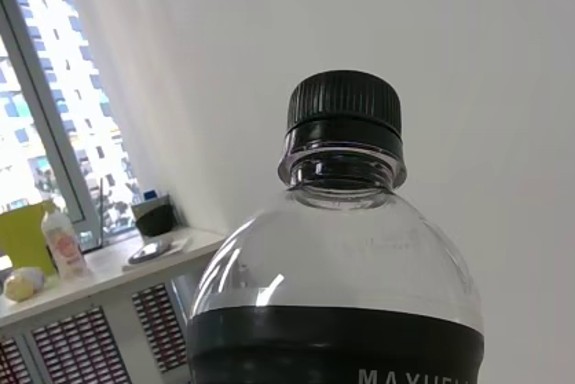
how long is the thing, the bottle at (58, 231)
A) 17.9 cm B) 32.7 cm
A
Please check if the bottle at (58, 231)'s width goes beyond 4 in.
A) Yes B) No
B
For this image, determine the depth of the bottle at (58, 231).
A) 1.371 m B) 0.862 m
A
